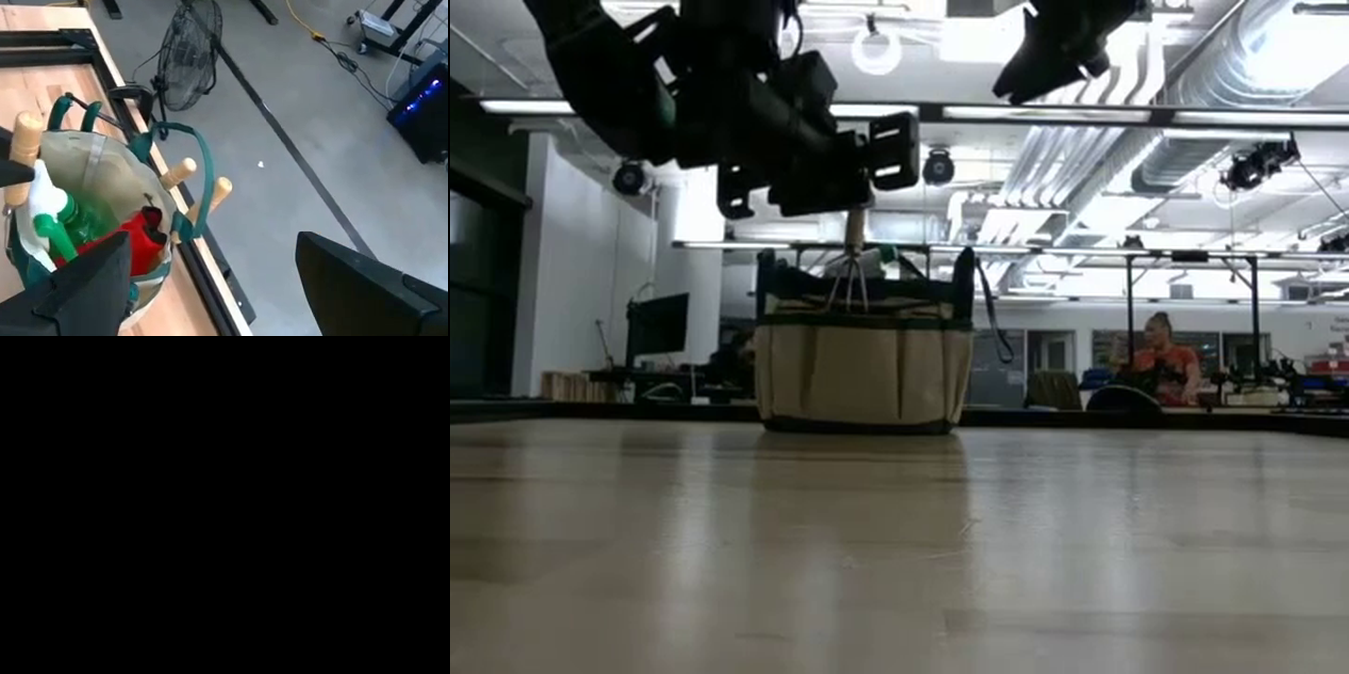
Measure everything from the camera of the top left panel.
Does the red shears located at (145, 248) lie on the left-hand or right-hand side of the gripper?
left
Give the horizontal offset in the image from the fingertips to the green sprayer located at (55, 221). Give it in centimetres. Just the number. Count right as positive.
-12
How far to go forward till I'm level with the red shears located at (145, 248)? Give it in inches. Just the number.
7
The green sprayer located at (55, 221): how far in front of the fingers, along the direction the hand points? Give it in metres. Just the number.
0.16
